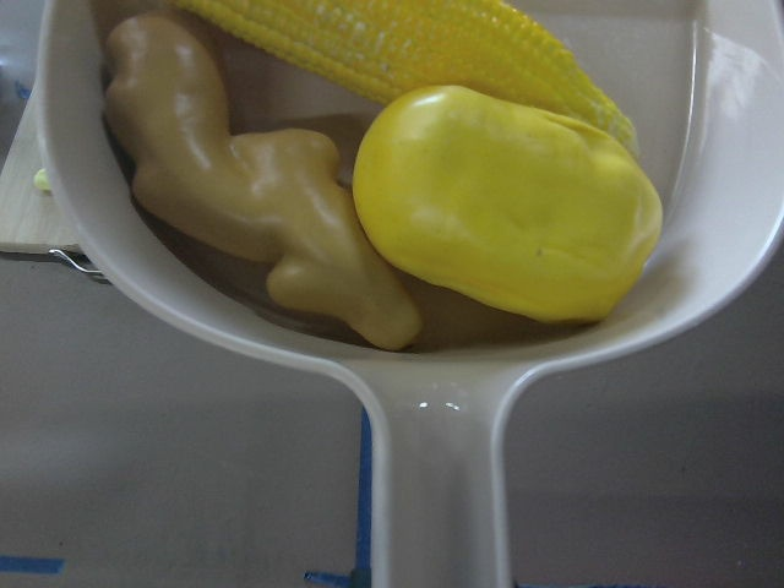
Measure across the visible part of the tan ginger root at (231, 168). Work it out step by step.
Real size ≈ 12.5 cm
Edge pixels: (109, 59), (415, 334)
Apparent size = √((415 − 109)² + (334 − 59)²) = 411 px
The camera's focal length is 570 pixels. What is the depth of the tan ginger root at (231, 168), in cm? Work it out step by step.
Distance from the camera = focal length × real size ÷ apparent size = 570 × 12.5 ÷ 411 = 17.3 cm
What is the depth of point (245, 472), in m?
0.400
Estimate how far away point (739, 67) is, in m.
0.196
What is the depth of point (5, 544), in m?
0.394
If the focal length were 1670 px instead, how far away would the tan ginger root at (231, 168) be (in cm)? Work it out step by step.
Distance from the camera = focal length × real size ÷ apparent size = 1670 × 12.5 ÷ 411 = 50.8 cm
